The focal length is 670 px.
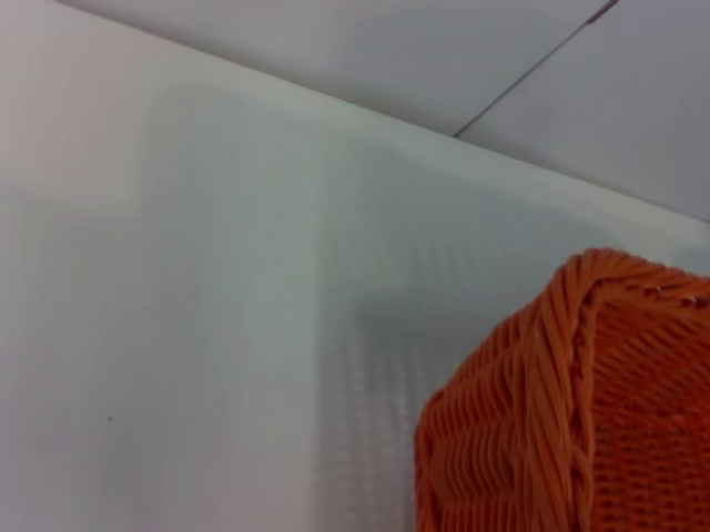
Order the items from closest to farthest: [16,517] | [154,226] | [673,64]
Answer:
[16,517]
[154,226]
[673,64]

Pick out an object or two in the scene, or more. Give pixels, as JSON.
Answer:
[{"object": "orange basket", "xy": [577, 411]}]

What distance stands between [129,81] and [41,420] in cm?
15.9

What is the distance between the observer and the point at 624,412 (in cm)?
35.4

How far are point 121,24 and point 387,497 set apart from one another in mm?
255

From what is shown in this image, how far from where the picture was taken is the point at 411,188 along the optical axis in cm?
39.0

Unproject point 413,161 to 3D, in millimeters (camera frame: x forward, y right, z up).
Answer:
(400, 39, 64)

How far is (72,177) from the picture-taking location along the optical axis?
0.287m

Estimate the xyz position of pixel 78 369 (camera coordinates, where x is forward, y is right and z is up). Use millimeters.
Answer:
(261, -103, -39)

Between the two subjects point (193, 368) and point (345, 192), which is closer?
point (193, 368)

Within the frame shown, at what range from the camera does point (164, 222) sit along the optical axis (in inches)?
11.87

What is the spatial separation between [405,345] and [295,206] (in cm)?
9.1

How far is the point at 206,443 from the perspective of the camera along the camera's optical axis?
0.903 feet

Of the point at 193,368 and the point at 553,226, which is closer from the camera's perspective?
the point at 193,368

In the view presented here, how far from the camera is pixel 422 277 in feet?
1.213

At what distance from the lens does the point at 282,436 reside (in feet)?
0.962

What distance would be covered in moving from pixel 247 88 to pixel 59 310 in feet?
0.507

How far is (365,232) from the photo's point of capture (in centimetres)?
36.1
